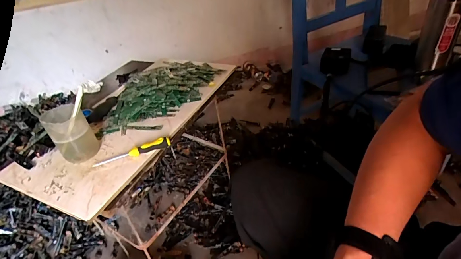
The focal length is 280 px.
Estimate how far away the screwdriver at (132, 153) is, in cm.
60.4
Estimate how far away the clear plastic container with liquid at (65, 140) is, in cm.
59.9
